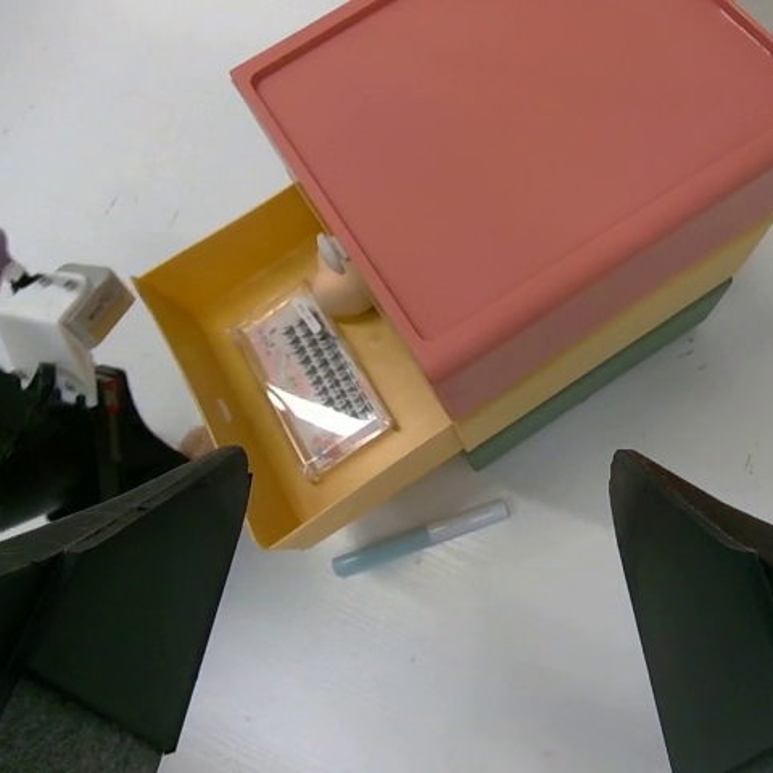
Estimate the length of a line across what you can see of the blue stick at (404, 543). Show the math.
Physical span ≈ 12.7 cm
Edge pixels: (333, 570), (508, 505)
Apparent span = sqrt((508 - 333)^2 + (570 - 505)^2) = 187 px
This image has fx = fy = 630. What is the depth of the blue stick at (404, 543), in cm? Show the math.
Distance from the camera = focal length * physical span / apparent span = 630 * 12.7 / 187 = 42.8 cm
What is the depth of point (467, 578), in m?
0.42
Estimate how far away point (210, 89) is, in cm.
57.8
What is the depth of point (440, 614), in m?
0.42
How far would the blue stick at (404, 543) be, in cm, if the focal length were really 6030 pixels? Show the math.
Distance from the camera = focal length * physical span / apparent span = 6030 * 12.7 / 187 = 409.5 cm
